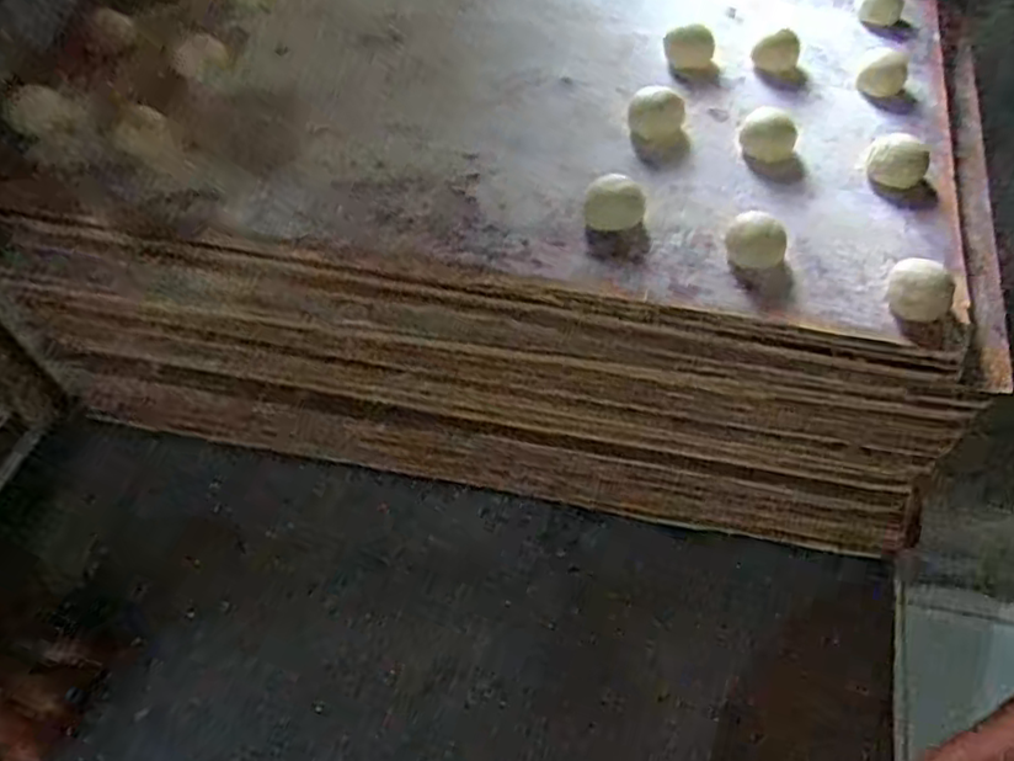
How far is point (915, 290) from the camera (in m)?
0.390
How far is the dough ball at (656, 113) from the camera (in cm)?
48.4
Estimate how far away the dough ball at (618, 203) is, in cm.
43.0
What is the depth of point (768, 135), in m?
0.464
